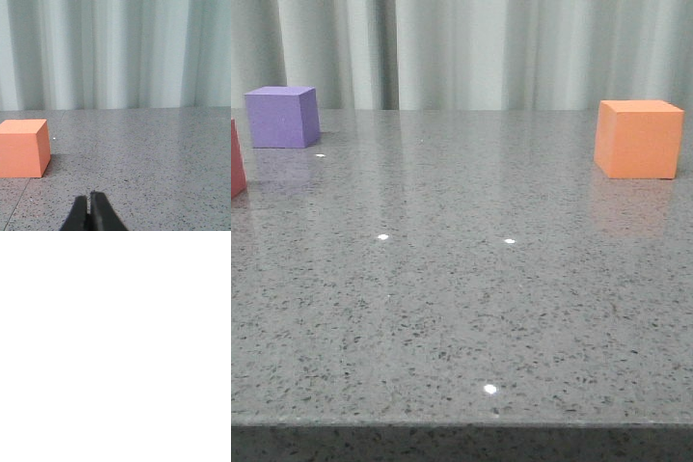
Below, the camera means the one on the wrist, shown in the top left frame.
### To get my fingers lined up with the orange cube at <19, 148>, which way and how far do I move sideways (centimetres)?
left 8.8 cm

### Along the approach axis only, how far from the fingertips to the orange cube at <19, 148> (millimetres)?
242 mm

